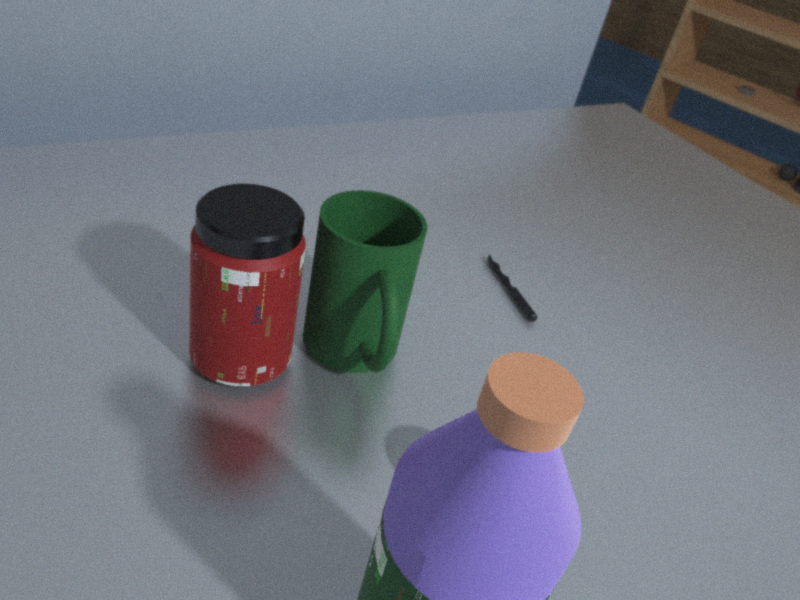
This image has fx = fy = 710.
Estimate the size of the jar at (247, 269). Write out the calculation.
True size ≈ 12.2 cm
Opposite edges: (246, 385), (248, 184)
Apparent size = √((248 − 246)² + (385 − 184)²) = 201 px
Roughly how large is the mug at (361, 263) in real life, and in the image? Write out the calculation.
True size ≈ 12.1 cm
Opposite edges: (335, 369), (380, 192)
Apparent size = √((380 − 335)² + (369 − 192)²) = 183 px
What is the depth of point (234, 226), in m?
0.378
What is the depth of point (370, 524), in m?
0.382
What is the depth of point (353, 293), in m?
0.431
